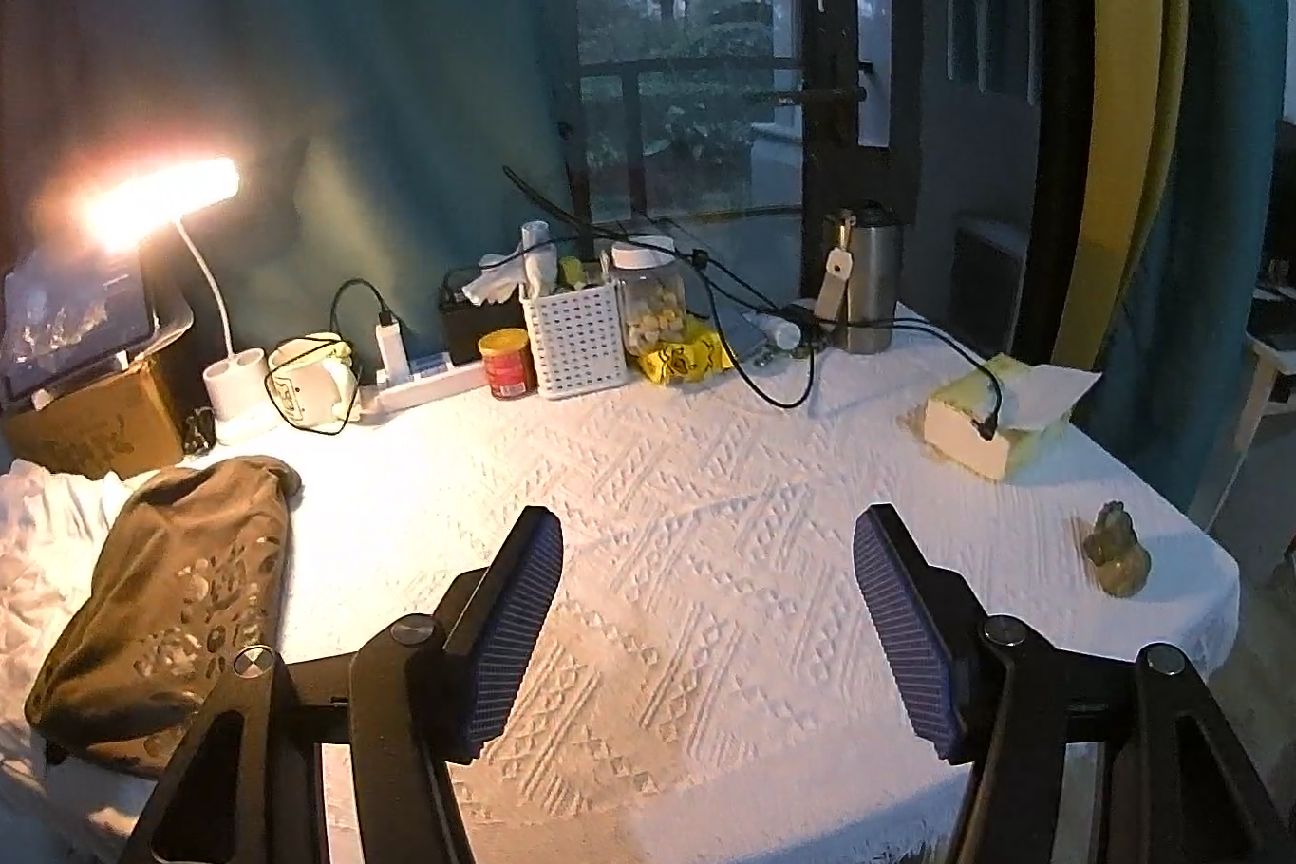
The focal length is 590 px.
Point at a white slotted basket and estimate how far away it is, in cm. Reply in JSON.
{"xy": [574, 328], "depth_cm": 57.7}
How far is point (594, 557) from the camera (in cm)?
39.5
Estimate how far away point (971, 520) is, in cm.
38.6
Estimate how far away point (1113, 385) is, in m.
0.830
